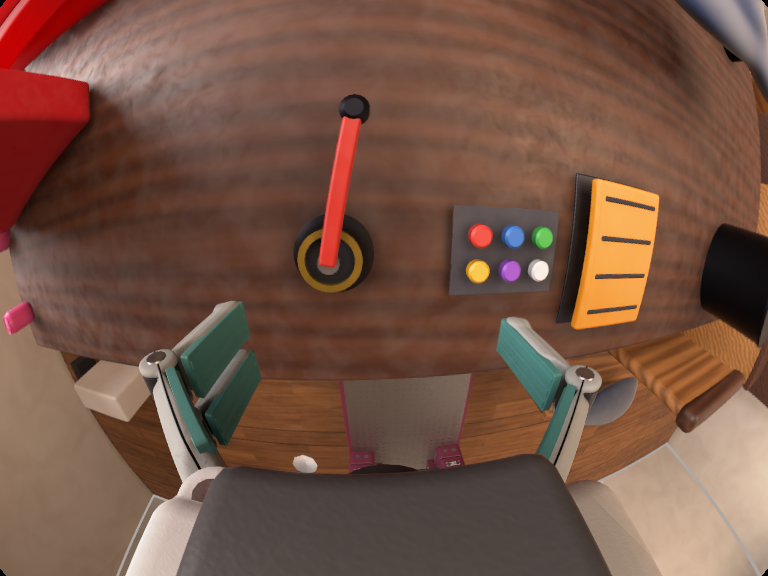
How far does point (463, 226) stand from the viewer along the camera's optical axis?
32.9 centimetres

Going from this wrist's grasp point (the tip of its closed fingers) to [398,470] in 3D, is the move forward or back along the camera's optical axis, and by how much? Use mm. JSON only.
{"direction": "back", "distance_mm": 108}

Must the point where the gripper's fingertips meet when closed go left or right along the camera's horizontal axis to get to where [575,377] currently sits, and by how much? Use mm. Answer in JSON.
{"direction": "right", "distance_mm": 70}

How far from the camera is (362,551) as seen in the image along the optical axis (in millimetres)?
13

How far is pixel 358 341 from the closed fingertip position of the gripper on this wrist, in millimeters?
264

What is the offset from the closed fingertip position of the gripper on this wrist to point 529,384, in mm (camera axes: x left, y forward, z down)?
(-62, -30, 14)

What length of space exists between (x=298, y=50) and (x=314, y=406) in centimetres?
147.6

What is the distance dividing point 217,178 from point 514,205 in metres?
0.380

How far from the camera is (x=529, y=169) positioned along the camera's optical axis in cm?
31.5

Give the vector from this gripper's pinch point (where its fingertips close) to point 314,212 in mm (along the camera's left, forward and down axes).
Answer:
(79, 195, -114)

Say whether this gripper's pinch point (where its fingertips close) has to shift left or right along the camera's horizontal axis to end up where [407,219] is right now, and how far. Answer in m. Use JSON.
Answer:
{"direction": "right", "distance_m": 0.032}

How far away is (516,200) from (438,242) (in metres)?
0.119

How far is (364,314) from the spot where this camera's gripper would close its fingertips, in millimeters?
245

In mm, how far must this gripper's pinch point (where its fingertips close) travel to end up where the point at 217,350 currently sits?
69

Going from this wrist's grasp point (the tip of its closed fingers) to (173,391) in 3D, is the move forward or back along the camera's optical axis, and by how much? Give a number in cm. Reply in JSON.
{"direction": "back", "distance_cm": 7.1}

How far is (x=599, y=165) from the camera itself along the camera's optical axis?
31.2 cm

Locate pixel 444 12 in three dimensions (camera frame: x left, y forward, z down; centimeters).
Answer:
(-7.7, 23.7, -34.9)

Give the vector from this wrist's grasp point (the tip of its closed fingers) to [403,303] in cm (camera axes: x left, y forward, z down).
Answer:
(-2.9, 24.1, -0.5)

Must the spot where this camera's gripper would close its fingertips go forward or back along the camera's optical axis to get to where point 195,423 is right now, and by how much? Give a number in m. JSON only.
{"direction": "back", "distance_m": 0.080}

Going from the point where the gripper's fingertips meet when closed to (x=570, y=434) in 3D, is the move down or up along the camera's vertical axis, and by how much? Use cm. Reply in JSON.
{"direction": "down", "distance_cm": 1.6}
